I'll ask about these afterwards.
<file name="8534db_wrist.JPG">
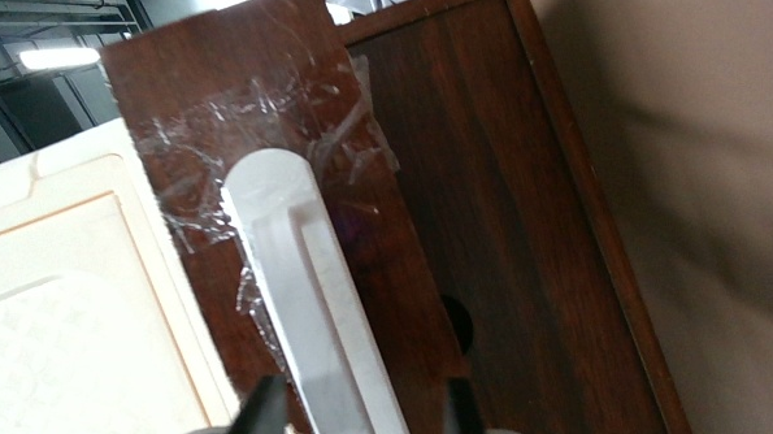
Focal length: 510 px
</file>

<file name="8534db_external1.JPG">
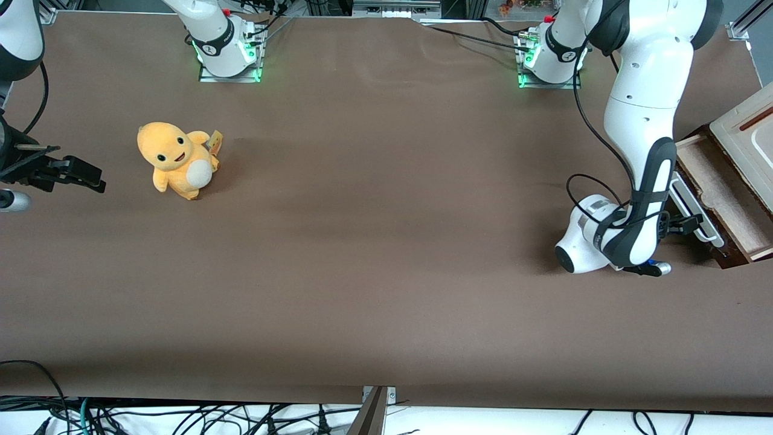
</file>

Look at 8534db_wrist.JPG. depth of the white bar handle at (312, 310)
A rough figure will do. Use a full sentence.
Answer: The camera is 158 millimeters from the white bar handle at (312, 310).
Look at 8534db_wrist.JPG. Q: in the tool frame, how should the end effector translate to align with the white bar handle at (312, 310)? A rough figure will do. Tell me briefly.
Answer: The offset is 14 millimeters left and 22 millimeters up.
